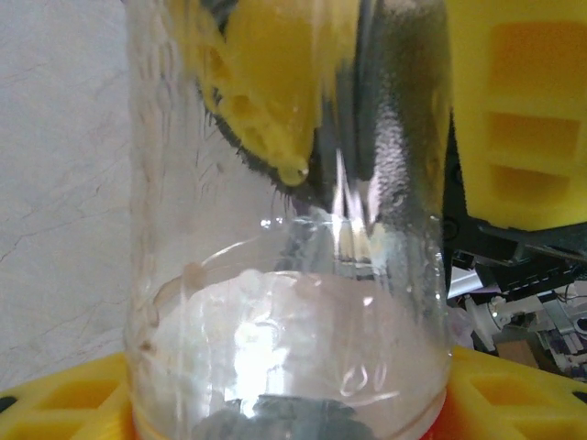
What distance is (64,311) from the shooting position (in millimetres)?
304

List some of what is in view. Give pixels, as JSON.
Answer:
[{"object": "clear bottle wall", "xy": [293, 303]}]

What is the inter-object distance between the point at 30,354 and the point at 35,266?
0.237ft

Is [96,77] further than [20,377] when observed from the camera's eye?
Yes

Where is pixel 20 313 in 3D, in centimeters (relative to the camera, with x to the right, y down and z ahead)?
(-20.9, 7.2, 27.9)

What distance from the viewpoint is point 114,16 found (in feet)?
1.771

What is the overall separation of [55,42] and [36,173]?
197 millimetres

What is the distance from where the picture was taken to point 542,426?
57mm

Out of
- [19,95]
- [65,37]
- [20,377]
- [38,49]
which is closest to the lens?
[20,377]

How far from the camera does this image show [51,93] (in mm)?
394

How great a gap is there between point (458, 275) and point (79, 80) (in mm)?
507

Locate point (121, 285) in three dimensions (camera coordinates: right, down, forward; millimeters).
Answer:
(-165, 64, 354)

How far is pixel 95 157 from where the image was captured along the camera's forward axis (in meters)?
0.400

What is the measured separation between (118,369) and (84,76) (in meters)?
0.477

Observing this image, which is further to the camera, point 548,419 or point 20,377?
point 20,377

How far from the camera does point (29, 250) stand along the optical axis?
30.5 centimetres

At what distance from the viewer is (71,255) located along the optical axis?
330 millimetres

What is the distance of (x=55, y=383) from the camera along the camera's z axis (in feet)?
0.219
